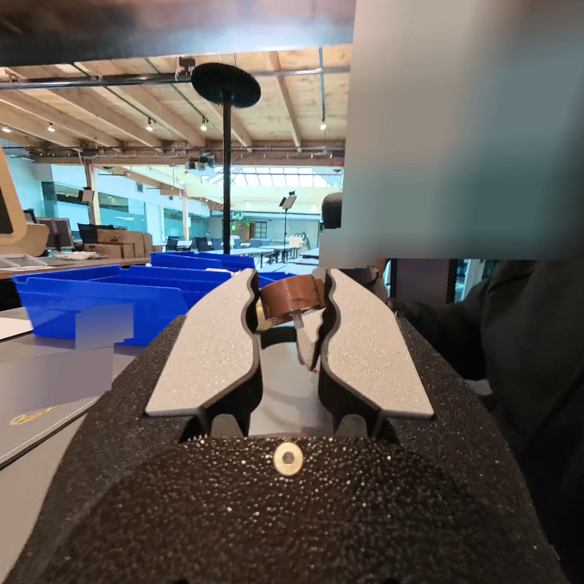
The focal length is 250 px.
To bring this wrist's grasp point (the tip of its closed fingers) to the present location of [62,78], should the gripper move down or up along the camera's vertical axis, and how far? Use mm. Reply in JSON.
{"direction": "up", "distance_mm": 3083}

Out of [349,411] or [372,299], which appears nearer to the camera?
[349,411]

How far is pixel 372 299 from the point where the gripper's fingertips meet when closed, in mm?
55

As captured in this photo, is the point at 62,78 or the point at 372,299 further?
the point at 62,78

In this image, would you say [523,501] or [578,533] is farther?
[578,533]

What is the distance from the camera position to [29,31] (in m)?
2.126

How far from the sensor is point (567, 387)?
176 mm

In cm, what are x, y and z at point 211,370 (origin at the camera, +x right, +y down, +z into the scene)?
(-2.3, 2.3, 7.1)

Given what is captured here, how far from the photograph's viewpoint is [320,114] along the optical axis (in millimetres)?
4729

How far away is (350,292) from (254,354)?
2.02 inches

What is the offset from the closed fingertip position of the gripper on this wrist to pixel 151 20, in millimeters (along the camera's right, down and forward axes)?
(-1118, -2154, 1809)

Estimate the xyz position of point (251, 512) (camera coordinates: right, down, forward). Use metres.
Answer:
(-0.007, 0.038, 0.042)

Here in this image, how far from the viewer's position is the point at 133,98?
409.7 centimetres

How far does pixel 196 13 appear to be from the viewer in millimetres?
1901

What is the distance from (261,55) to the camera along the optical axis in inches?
126.34

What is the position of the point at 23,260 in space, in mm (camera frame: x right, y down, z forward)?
(-1717, -203, 1565)

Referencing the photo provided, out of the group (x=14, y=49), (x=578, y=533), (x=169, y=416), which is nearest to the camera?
(x=169, y=416)

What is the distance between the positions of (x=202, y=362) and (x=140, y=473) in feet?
0.099

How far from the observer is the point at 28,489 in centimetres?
16.9

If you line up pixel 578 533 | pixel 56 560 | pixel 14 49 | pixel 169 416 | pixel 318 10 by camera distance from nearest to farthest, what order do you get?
pixel 56 560 → pixel 169 416 → pixel 578 533 → pixel 318 10 → pixel 14 49

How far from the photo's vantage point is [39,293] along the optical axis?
0.381m

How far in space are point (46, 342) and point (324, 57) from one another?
14.418 ft

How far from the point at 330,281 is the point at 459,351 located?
33.9 centimetres

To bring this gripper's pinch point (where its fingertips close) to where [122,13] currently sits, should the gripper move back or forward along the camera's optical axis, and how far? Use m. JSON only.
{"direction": "forward", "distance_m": 1.822}

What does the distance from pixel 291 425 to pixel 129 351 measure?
28.7 centimetres

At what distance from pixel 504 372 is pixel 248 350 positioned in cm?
27.7

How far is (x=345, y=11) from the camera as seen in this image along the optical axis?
179.3 centimetres
